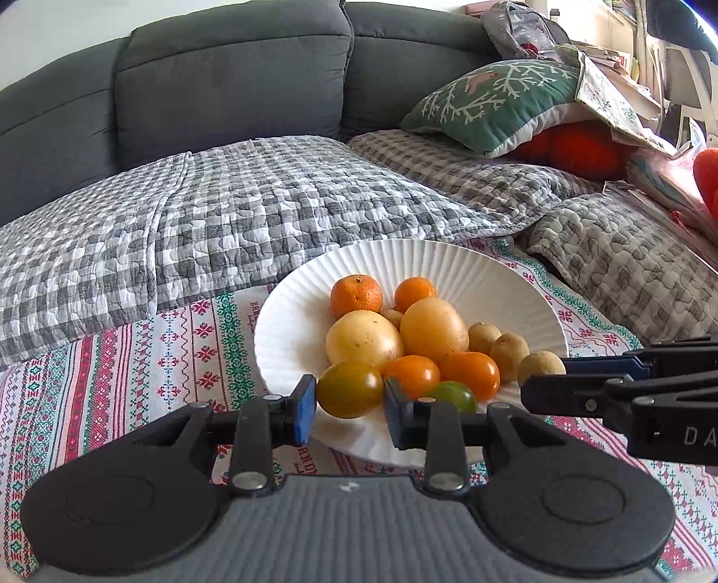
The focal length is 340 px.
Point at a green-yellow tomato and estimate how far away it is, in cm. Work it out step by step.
Location: (350, 389)
Opposite edges: (350, 360), (350, 419)
Apparent size = 419 - 360 = 59 px
Physical size ~ 2.7 cm
Distance from the camera = focal length * physical size / apparent size = 340 * 2.7 / 59 = 15.6 cm
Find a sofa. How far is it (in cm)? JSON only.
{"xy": [224, 76], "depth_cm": 58.2}
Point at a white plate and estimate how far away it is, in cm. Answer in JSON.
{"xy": [506, 287], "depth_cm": 25.0}
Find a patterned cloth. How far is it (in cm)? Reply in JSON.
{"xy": [180, 341], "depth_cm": 25.3}
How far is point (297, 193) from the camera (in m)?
0.352
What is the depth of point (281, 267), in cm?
30.5
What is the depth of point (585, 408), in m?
0.110
